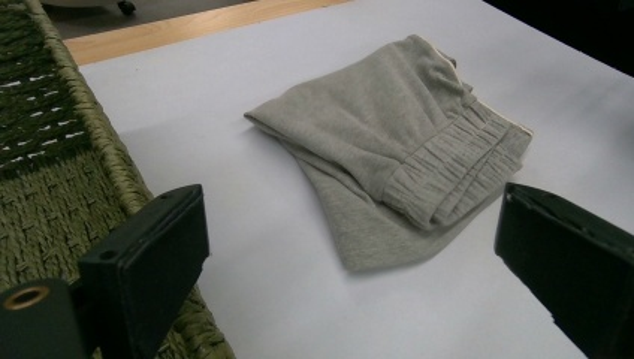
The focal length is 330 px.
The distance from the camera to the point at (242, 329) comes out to 7.9 inches.
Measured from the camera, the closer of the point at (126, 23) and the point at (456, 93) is the point at (456, 93).
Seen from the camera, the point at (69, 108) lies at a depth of 9.5 inches.
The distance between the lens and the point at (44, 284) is 2.3 inches.
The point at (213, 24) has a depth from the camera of 17.5 inches.
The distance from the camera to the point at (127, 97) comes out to 12.4 inches.
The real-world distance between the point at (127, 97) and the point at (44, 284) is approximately 12.0 inches.
